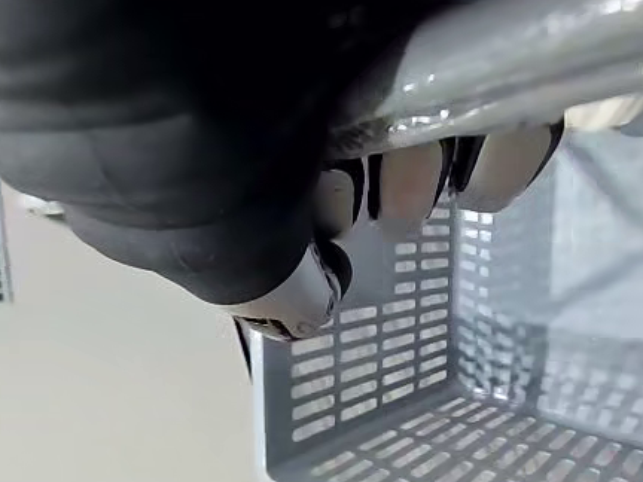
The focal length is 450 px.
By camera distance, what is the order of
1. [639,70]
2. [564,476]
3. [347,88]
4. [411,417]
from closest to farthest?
[639,70]
[347,88]
[564,476]
[411,417]

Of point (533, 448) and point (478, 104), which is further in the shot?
point (533, 448)

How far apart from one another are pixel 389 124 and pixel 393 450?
0.880 ft

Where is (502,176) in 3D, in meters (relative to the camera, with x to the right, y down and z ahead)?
(0.034, -0.012, 0.086)

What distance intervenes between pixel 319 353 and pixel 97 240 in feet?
0.778

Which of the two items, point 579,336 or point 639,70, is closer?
point 639,70

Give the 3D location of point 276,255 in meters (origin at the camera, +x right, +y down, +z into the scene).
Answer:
(-0.008, 0.002, 0.075)

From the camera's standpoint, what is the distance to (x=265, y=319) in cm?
9.4

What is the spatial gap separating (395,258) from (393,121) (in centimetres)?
26.4

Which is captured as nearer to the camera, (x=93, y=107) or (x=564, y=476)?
(x=93, y=107)

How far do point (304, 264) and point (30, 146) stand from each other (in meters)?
0.045

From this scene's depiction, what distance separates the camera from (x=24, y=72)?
44 millimetres

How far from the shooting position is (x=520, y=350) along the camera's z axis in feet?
1.006

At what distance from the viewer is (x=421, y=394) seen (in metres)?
0.324

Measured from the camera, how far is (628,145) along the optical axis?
256mm

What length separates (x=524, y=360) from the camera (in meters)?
0.305

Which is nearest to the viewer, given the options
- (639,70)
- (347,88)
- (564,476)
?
(639,70)

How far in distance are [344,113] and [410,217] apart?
0.033 metres

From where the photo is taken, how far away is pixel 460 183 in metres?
0.090

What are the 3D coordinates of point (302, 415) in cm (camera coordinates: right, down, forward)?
(-1.2, 11.4, 28.5)

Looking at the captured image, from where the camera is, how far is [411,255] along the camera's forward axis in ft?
1.083

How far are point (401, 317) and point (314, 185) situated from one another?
0.859ft

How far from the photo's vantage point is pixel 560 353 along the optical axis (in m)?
0.290
